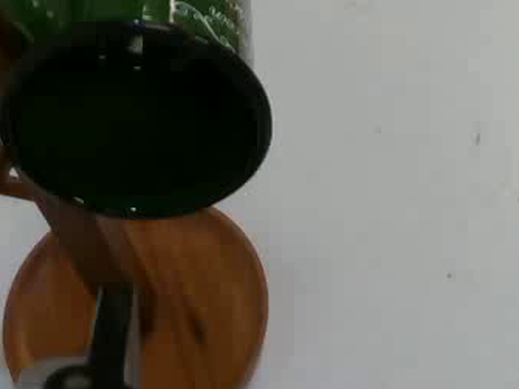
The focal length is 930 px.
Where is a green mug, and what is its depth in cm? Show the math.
Location: (134, 110)
Edge pixels: (10, 71), (250, 44)
Size in the image = √((250 − 10)² + (71 − 44)²) = 242 px
Physical size ≈ 7.8 cm
Depth = focal length × physical size ÷ size in the image = 930 × 7.8 ÷ 242 = 30.0 cm
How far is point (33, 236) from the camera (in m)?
0.573
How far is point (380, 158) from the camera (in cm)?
54.9
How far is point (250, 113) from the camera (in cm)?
30.6
